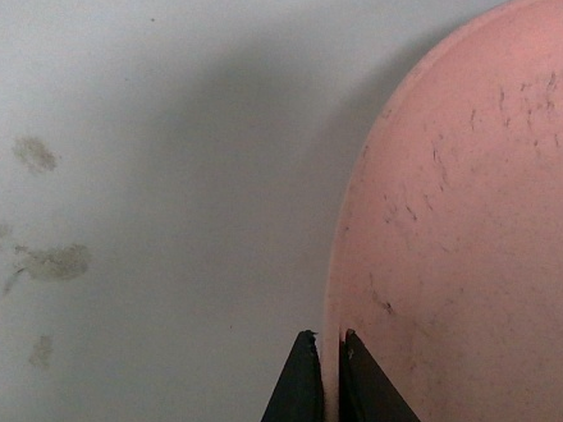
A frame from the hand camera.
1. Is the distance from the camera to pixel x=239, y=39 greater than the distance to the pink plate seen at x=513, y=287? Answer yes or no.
Yes
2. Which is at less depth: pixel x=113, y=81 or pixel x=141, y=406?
Pixel x=141, y=406
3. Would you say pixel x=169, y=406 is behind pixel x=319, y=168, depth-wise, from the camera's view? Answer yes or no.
No
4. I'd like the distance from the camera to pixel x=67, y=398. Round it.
Approximately 11 cm
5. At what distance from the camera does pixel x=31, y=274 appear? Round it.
Approximately 12 cm
